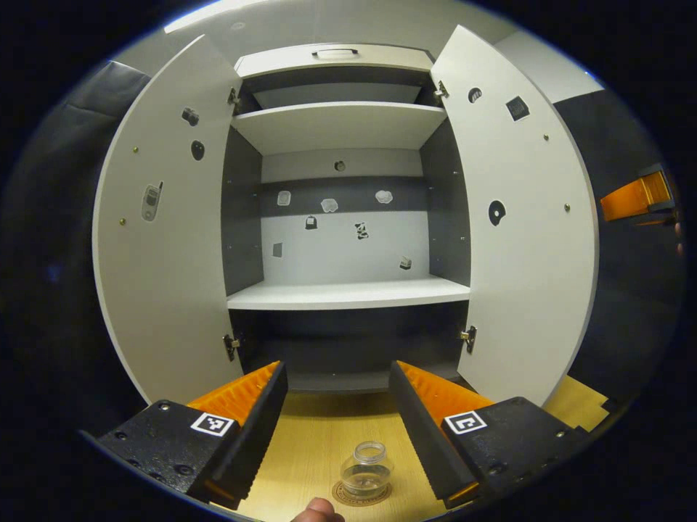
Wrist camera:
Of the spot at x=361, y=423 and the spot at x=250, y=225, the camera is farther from the spot at x=250, y=225.
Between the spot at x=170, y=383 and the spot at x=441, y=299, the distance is 43.0 cm.
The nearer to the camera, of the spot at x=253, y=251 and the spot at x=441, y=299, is the spot at x=441, y=299.
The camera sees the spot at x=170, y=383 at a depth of 17.6 cm.
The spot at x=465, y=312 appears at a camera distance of 39.8 cm.
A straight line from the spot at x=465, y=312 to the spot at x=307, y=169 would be 57.9 cm long.
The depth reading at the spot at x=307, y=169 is 61.5 cm.
